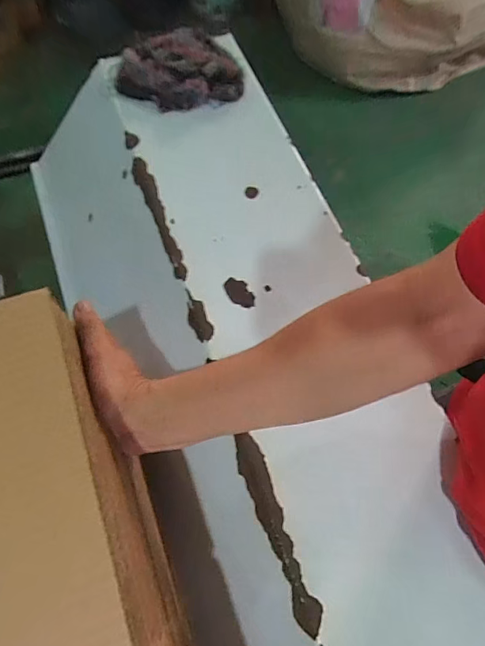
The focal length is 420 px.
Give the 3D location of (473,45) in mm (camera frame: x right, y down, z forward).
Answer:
(891, -1072, 1638)

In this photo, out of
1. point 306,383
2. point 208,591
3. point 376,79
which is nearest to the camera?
point 306,383

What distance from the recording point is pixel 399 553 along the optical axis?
37.9 cm

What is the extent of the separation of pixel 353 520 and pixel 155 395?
0.216 m

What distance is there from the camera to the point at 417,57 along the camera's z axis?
5.144 ft

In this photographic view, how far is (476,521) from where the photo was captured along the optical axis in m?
0.330

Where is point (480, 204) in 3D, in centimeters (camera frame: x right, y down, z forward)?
(91.6, -45.6, 163.4)

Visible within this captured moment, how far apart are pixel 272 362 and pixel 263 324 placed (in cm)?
13.7

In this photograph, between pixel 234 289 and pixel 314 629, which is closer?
pixel 314 629

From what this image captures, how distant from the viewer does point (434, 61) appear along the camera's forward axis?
159.4cm

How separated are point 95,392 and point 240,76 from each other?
47.9 cm

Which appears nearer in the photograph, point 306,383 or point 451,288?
point 451,288

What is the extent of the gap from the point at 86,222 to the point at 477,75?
6.378 feet

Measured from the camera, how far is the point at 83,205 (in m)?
0.619

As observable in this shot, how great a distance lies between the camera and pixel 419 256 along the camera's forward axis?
5.365 feet

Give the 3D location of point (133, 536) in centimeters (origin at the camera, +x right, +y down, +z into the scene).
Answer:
(-8.1, 15.9, 31.5)

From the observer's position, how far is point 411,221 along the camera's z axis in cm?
162.5

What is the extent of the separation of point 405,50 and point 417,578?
5.697ft

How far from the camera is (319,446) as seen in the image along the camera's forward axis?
0.420 metres

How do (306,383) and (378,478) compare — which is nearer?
(306,383)

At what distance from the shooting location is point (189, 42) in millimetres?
593

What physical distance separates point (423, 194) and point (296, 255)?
1321 millimetres

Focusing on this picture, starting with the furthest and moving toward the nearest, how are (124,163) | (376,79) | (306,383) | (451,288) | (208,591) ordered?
(376,79)
(124,163)
(208,591)
(306,383)
(451,288)
